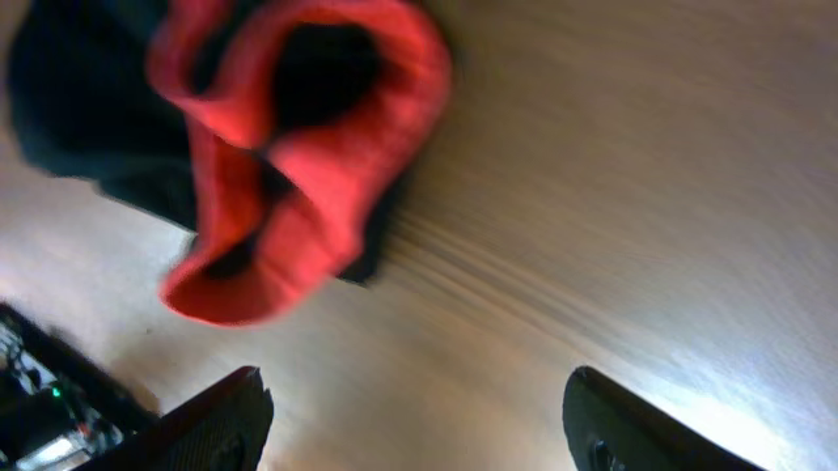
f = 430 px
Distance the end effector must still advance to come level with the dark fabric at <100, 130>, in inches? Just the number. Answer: 7.5
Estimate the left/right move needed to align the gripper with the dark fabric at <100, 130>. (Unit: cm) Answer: 19.6 to the left
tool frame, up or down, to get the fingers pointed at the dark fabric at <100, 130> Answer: up
